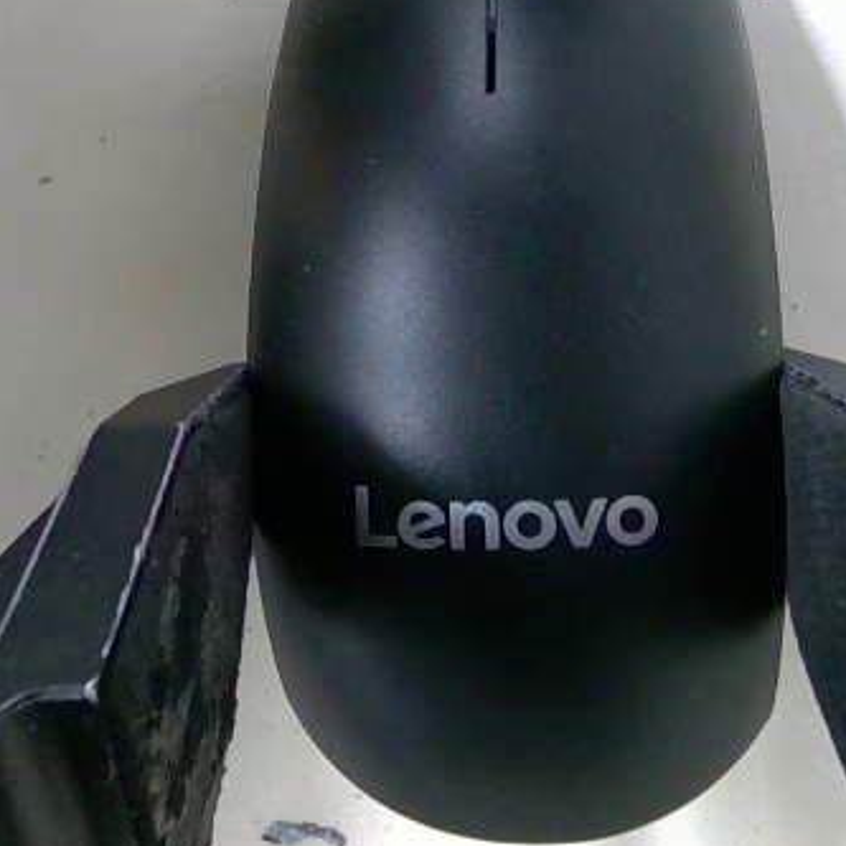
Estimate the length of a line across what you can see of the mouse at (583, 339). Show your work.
Actual size: about 5.0 cm
Endpoints: (249, 345), (778, 337)
Size in the image = sqrt((778 - 249)^2 + (345 - 337)^2) = 529 px
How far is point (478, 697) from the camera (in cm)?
8.2
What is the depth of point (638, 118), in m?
0.094
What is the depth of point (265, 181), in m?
0.109
